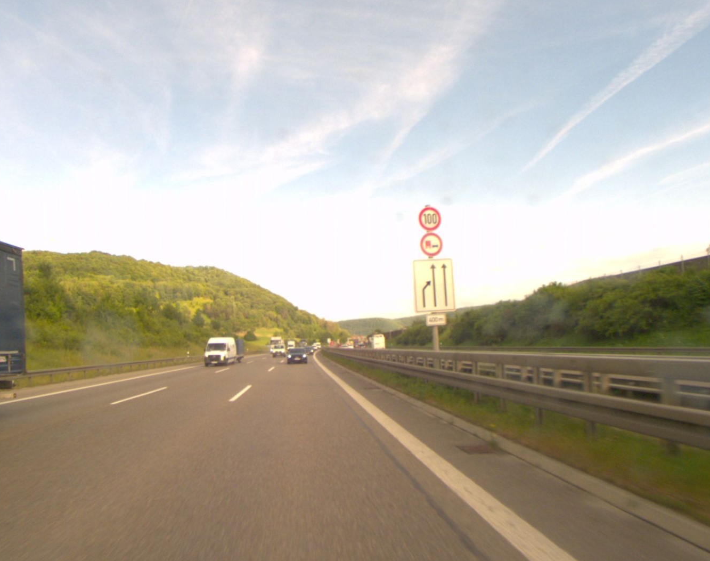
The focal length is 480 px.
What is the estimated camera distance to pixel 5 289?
984cm

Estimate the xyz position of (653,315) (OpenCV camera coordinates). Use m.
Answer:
(21.60, 2.88, 38.97)

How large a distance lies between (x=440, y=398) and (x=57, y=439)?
8154 millimetres

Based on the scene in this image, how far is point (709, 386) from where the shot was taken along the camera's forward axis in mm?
4425

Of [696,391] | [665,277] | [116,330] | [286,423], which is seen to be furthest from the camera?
[116,330]

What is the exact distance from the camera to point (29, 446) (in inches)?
301

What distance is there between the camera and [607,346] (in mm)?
41249

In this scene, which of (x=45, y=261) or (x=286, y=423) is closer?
(x=286, y=423)

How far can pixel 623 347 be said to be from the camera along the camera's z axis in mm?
38906

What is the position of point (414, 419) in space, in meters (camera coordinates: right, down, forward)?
(1.19, 2.94, 10.13)

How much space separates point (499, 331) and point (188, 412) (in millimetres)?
55849

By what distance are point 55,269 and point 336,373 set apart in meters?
44.6

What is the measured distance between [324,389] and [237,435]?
908 cm

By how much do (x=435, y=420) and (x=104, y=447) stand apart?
6.36 m

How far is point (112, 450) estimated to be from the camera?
7321mm

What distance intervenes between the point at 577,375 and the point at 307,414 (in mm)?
6488

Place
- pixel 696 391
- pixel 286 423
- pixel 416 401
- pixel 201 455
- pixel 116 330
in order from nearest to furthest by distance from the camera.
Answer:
pixel 696 391, pixel 201 455, pixel 286 423, pixel 416 401, pixel 116 330

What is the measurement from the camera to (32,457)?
22.6ft

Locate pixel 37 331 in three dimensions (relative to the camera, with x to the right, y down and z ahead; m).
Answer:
(-27.21, 4.15, 38.13)

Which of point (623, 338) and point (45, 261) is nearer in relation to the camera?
point (623, 338)

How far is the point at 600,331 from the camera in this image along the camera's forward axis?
44232mm

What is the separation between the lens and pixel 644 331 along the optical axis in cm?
3958

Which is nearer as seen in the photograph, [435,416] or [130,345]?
[435,416]
